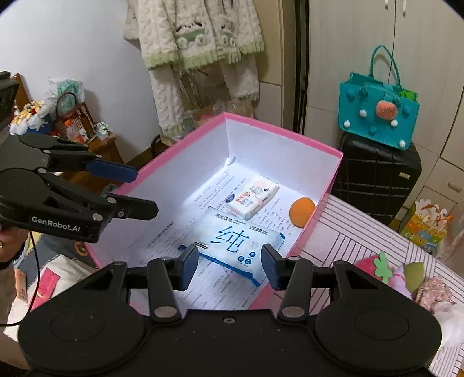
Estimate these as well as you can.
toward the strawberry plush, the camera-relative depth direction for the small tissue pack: closer
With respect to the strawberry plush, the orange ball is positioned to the left in the frame.
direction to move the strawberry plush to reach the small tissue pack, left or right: left
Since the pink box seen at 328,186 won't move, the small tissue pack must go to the right in the image to meet it.
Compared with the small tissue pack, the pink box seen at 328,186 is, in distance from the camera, closer.
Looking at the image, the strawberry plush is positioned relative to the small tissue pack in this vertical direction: down.
